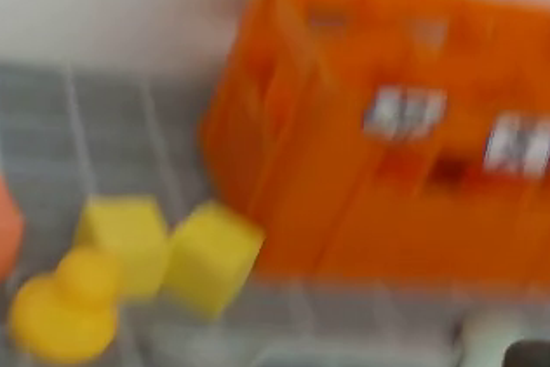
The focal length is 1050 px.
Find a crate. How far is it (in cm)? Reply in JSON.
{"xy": [422, 133], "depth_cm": 48.4}
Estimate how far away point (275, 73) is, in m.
0.54
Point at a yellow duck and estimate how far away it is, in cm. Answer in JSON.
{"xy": [65, 310], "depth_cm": 46.0}
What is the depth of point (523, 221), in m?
0.55
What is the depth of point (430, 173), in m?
0.53
